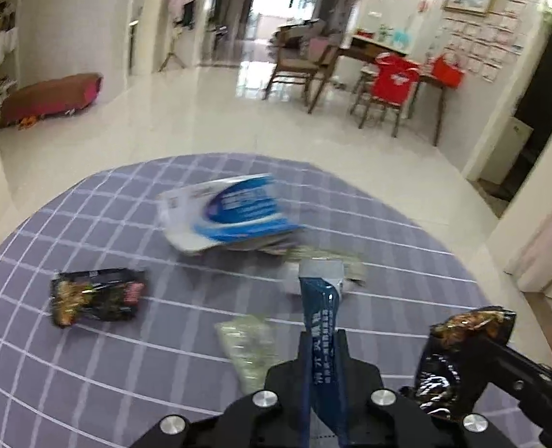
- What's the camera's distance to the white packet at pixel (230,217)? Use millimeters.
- Around 270 millimeters
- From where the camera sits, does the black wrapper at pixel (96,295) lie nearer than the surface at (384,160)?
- Yep
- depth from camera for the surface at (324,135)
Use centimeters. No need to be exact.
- Around 250 centimeters
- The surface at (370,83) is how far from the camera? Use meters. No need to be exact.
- Around 2.71 meters
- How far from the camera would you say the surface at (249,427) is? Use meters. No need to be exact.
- Around 0.06 meters
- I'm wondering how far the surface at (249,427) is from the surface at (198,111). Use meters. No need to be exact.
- Around 2.86 meters
